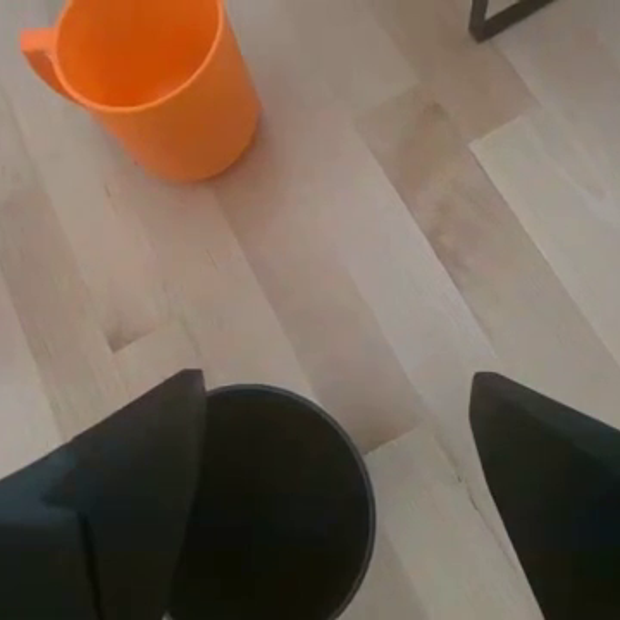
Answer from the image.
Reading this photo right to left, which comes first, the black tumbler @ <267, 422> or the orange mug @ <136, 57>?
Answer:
The black tumbler.
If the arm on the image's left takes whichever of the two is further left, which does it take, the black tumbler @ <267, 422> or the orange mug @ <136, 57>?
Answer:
The orange mug.
